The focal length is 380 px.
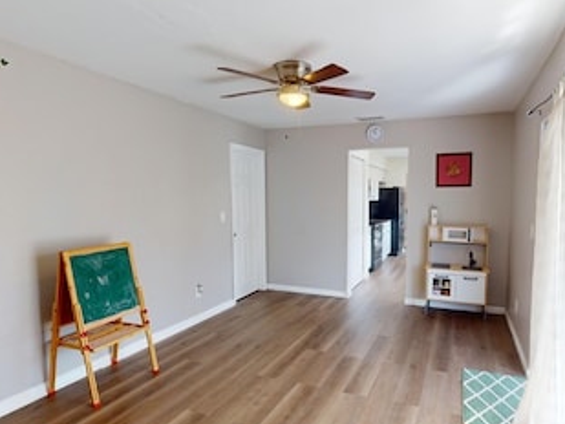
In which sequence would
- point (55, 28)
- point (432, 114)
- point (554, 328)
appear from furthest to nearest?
point (432, 114) > point (55, 28) > point (554, 328)

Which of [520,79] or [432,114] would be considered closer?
[520,79]

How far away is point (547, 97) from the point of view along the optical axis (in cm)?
251

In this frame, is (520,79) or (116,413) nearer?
(116,413)

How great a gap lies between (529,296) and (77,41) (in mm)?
3810

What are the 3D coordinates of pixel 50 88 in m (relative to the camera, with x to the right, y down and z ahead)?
(-1.59, -0.85, 2.88)

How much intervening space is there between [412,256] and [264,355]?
234cm

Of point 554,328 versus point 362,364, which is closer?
point 554,328

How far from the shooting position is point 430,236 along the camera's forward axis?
14.1 feet

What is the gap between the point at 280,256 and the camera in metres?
5.45

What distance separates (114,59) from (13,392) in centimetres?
235

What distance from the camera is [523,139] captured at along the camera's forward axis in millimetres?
3427

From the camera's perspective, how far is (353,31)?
226cm

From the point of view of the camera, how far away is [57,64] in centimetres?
292

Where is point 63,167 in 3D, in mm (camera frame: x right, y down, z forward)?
(-1559, -314, 2962)

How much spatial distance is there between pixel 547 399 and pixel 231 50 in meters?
2.80

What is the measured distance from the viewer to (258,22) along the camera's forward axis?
2.19m

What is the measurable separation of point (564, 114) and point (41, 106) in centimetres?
325

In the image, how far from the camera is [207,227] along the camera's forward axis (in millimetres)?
4370

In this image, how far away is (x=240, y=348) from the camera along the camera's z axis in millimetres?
3497

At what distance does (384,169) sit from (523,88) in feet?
17.6

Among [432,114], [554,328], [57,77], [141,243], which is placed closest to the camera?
[554,328]

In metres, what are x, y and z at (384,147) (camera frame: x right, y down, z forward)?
(1.33, -0.80, 4.69)
